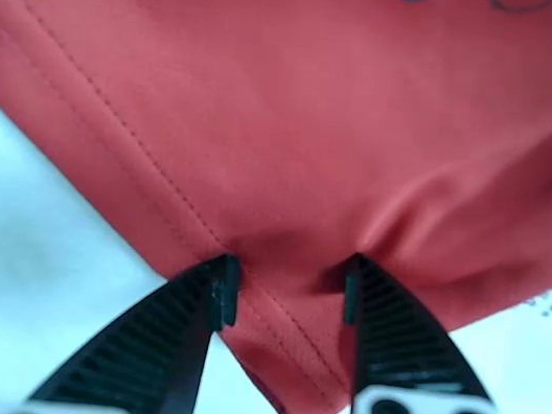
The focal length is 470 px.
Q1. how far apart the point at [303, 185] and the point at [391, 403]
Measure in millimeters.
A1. Roughly 64 mm in a straight line.

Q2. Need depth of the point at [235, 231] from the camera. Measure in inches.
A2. About 5.2 in from the camera.

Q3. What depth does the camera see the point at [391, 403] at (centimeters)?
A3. Looks like 7.9 cm.

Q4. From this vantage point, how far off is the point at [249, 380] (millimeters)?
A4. Close to 159 mm.

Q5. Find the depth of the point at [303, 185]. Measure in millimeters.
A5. Roughly 130 mm.

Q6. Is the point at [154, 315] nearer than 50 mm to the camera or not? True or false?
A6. False.

